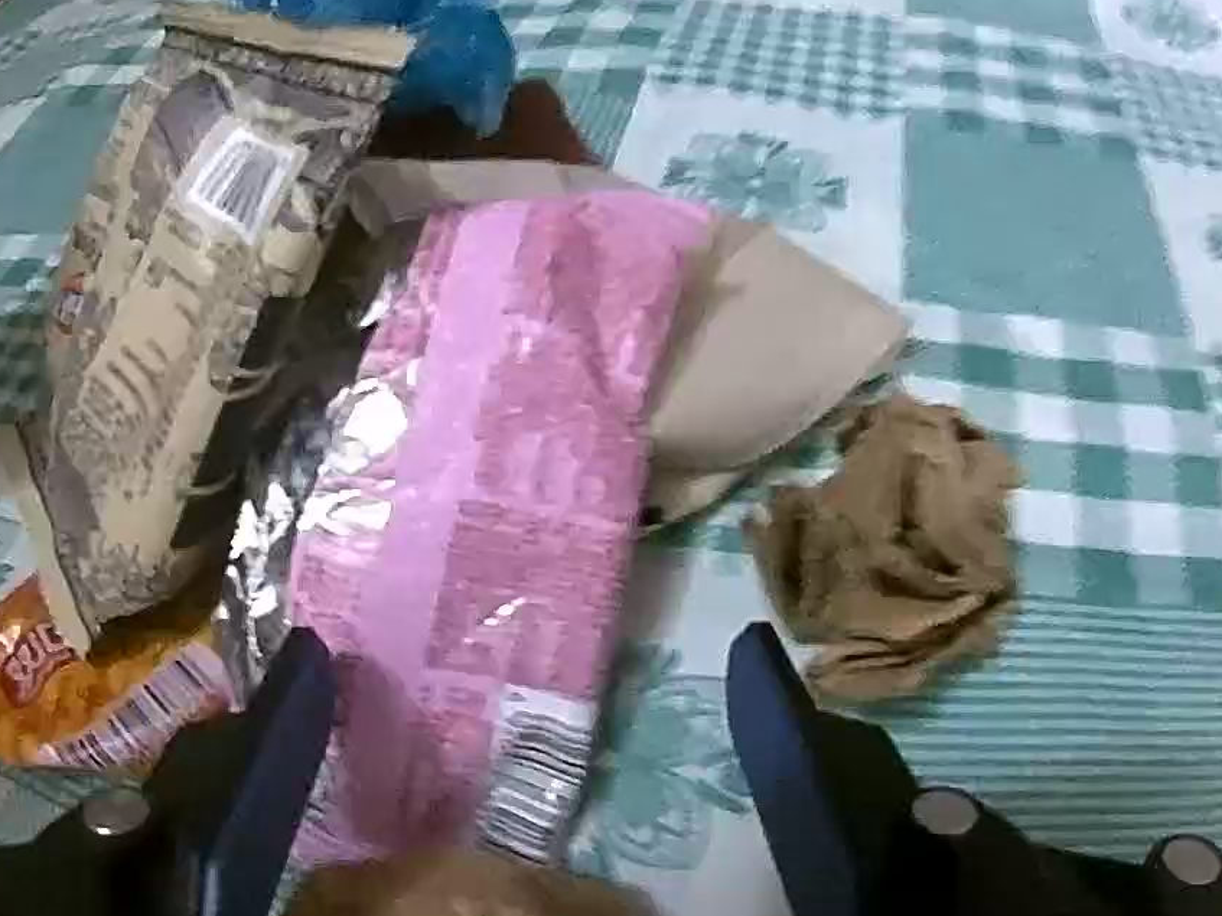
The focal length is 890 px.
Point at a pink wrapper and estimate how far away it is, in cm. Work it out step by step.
Pixel: (462, 551)
Edges: (313, 490), (629, 562)
Apparent span = √((629 − 313)² + (562 − 490)²) = 324 px
Real span ≈ 5.0 cm
Depth = focal length × real span / apparent span = 890 × 5.0 / 324 = 13.7 cm
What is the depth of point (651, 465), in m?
0.156
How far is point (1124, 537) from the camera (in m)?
0.146
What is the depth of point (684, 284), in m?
0.168
